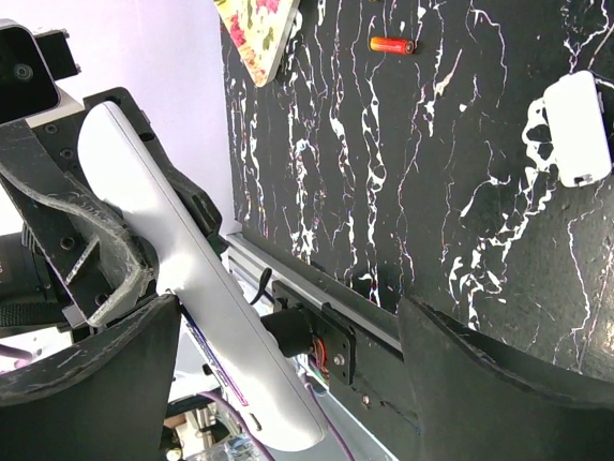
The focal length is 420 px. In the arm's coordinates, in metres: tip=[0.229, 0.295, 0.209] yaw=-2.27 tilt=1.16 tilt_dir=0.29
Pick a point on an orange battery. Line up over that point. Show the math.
Orange battery: at (404, 47)
Going straight down, the gripper lands at: (292, 305)
Error right in the image: about -0.160 m, after correcting for the viewing angle (in raw pixels, the point is right of the landing spot)
Error up in the image: about 0.107 m
Image right, in the arm's axes = (cos(yaw), sin(yaw)) = (cos(-2.27), sin(-2.27)) = (-0.644, -0.765)
Image up, in the arm's axes = (-sin(yaw), cos(yaw)) = (0.765, -0.644)
Move = error right * image right + error up * image up = -0.160 * (-0.644, -0.765) + 0.107 * (0.765, -0.644) = (0.185, 0.053) m
Target = tip + move = (0.229, 0.295) + (0.185, 0.053) = (0.414, 0.348) m
Distance to move = sqrt(0.185^2 + 0.053^2) = 0.192 m
Lined up already (within 0.02 m)? 0.192 >= 0.02, so no
